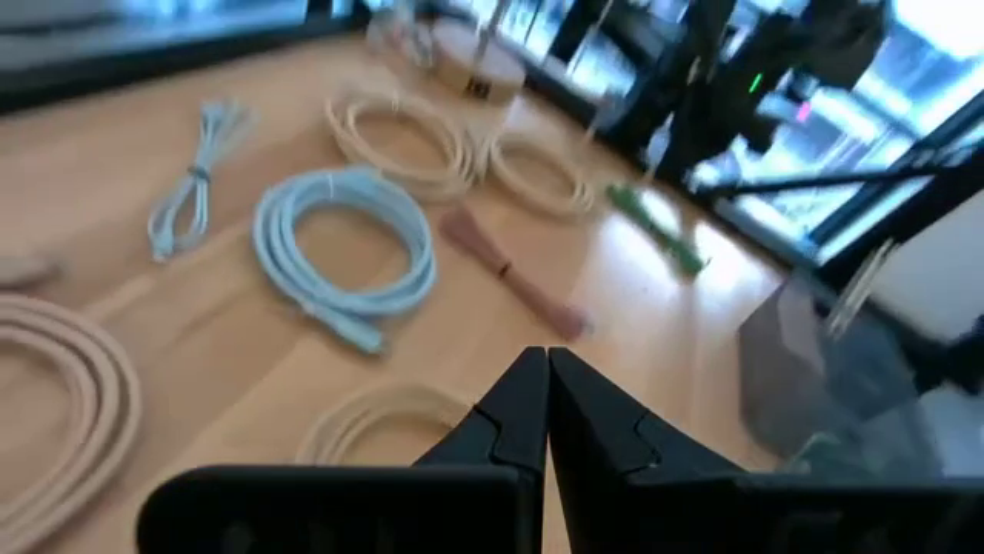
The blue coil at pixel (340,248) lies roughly 29.9 cm from the fingertips.
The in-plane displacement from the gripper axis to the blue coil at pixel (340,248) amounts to 12.9 cm left and 4.9 cm down.
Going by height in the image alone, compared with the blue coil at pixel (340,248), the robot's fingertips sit lower.
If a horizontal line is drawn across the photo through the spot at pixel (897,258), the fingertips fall below it.
